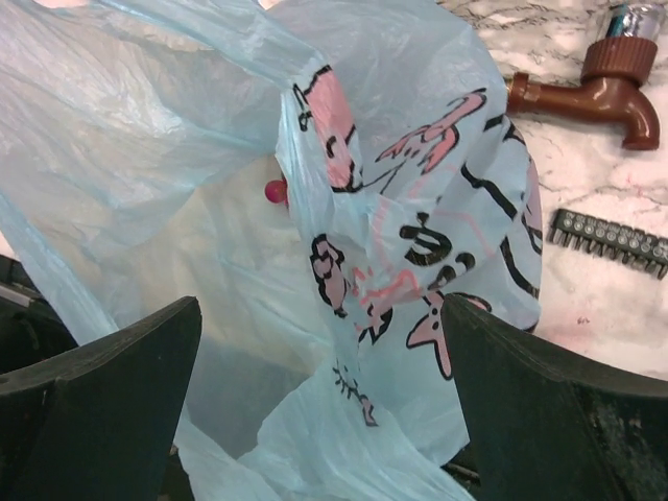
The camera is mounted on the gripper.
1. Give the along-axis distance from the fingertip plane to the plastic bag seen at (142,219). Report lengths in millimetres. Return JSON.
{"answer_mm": 178}
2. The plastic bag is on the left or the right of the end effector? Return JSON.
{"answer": "left"}
